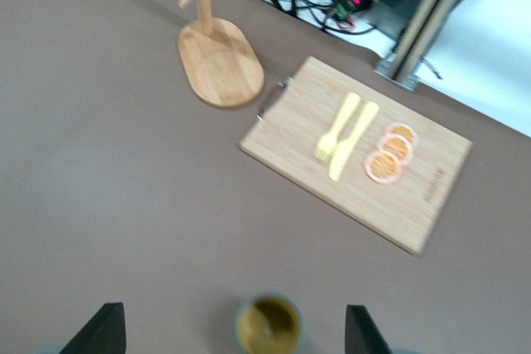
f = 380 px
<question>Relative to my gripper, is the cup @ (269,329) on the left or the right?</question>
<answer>Going by the photo, right.</answer>
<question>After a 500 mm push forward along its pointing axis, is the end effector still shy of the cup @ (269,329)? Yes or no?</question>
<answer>No</answer>
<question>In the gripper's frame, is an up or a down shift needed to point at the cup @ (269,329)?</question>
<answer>You'd move down.</answer>
